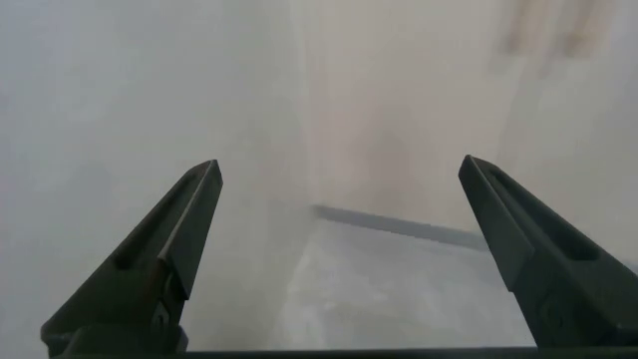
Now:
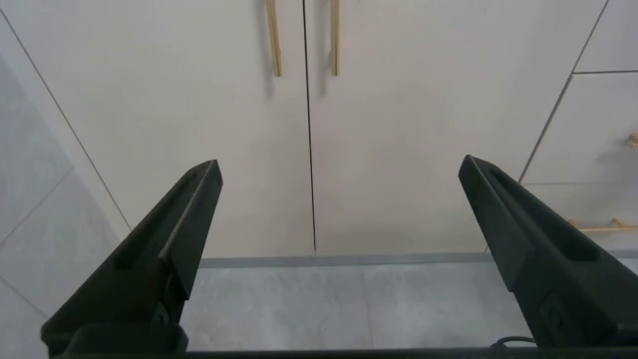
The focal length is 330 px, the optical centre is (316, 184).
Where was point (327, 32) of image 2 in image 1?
[573, 16]
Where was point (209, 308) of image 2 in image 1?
[367, 259]
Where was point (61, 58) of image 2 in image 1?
[333, 29]
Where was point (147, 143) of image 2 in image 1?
[368, 104]
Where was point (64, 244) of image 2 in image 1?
[289, 175]
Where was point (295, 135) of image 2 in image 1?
[503, 110]
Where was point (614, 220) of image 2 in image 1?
out of view
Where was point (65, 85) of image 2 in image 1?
[326, 51]
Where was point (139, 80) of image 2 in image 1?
[385, 50]
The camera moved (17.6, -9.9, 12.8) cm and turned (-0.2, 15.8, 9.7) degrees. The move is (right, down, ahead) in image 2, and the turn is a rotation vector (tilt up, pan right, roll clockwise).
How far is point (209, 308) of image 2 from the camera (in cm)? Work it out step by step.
Same point in image 1: (367, 259)
Lens distortion: small
Without the rotation = (367, 259) rotated by (0.2, -15.8, -9.7) degrees = (288, 255)
Parallax in x = 288 - 209 = 79 px
Pixels from centre = 288 - 316 = -28 px
Depth = (focal length · move right - pixels from centre · move ahead) / parallax = (330 · 17.6 - (-28) · 12.8) / 79 = (5808 - (-358.4)) / 79 = 6166.4 / 79 = 78.1 cm
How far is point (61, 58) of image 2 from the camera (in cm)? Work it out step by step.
Same point in image 1: (333, 29)
Lens distortion: small
Without the rotation = (333, 29) rotated by (0.2, -15.8, -9.7) degrees = (213, 29)
Parallax in x = 213 - 61 = 152 px
Pixels from centre = 213 - 316 = -103 px
Depth = (focal length · move right - pixels from centre · move ahead) / parallax = (330 · 17.6 - (-103) · 12.8) / 152 = (5808 - (-1318.4)) / 152 = 7126.4 / 152 = 46.9 cm
